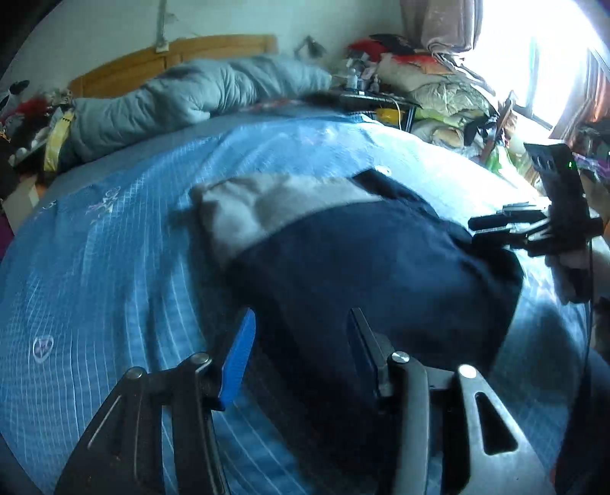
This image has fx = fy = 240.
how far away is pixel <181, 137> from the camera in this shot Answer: 69.7 cm
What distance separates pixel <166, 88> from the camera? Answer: 69.2 cm
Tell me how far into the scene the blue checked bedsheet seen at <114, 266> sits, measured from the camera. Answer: 22.7 cm
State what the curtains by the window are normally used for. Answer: They are normally used to block light and give privacy at a window.
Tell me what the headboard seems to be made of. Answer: Light brown wood.
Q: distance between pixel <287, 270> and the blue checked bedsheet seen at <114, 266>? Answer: 23.6 cm
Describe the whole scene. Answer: A navy and grey piece of clothing lies folded on a bed covered with a blue patterned sheet, with gripper jaws in the foreground and another dark gripper-like device at the right. A bunched-up grey-green quilt lies at the head of the bed. Behind it are piles of fabric and clutter near a bright window with curtains.
